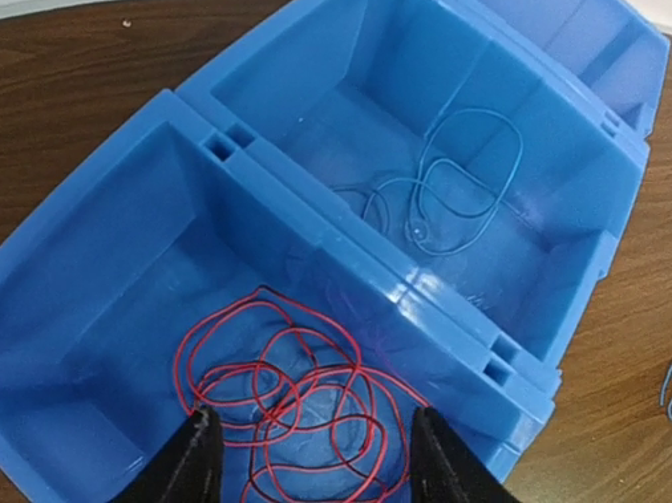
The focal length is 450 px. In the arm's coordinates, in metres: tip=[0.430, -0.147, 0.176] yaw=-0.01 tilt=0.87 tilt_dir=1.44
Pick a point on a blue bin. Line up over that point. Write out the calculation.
Blue bin: pixel (205, 129)
Going straight down, the gripper lands at: (276, 409)
Offset right in the image: about -0.038 m
Offset up in the image: about 0.105 m
Image right, in the arm's axes = (cos(yaw), sin(yaw)) = (cos(-0.01), sin(-0.01)) = (1.000, -0.010)
Image up, in the arm's axes = (-sin(yaw), cos(yaw)) = (0.010, 1.000)
Move = offset right * image right + offset up * image up = -0.038 * (1.000, -0.010) + 0.105 * (0.010, 1.000) = (-0.037, 0.105) m
Goal = tip + move = (0.430, -0.147) + (-0.037, 0.105) = (0.393, -0.042) m
Length of the move = sqrt((-0.037)^2 + 0.105^2) = 0.111 m
Lined up before the move (within 0.02 m)? 0.111 >= 0.02, so no
